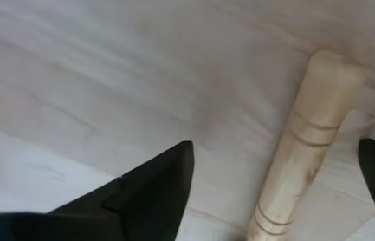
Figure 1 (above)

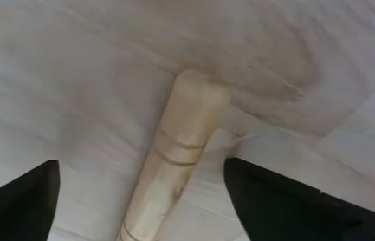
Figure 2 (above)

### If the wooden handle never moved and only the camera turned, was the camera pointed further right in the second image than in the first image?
yes

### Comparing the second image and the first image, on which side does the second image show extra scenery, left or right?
right

